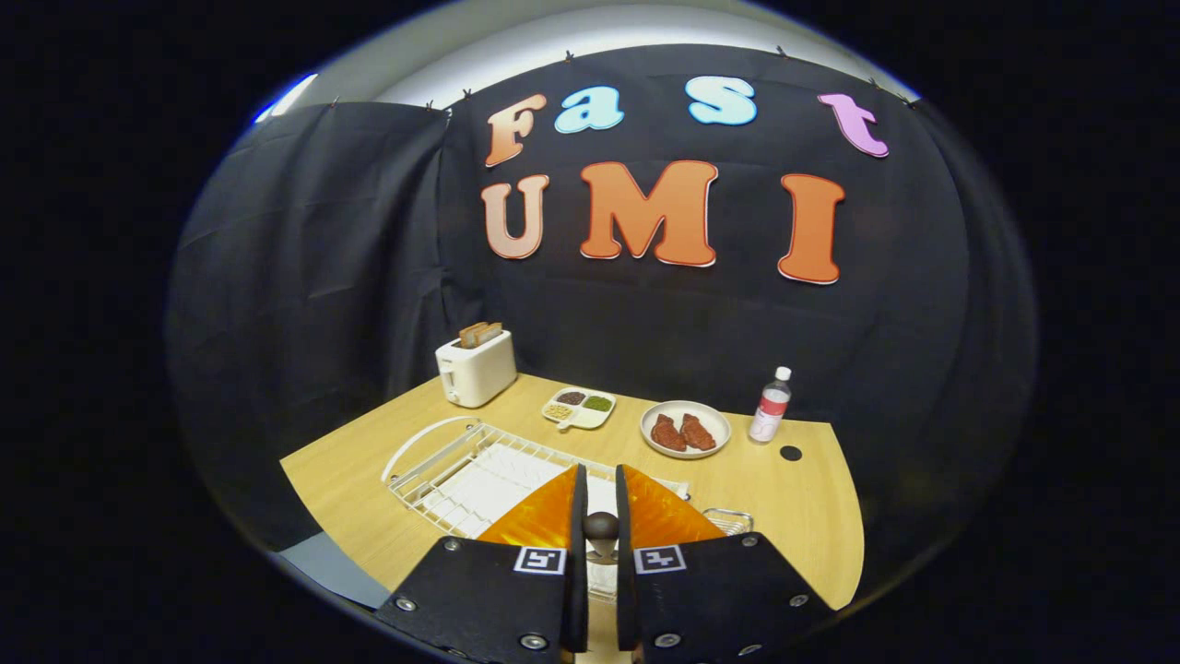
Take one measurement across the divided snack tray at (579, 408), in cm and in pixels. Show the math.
Actual size ≈ 16.4 cm
Opposite edges: (542, 408), (614, 408)
Size in pixels = 614 - 542 = 72 px
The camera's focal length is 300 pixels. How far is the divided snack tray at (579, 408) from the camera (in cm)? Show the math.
Depth = focal length * actual size / size in pixels = 300 * 16.4 / 72 = 68.3 cm
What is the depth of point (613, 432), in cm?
60.9
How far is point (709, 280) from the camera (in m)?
0.637
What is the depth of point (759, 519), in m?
0.351
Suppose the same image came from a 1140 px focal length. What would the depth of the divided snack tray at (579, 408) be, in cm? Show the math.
Depth = focal length * actual size / size in pixels = 1140 * 16.4 / 72 = 259.7 cm
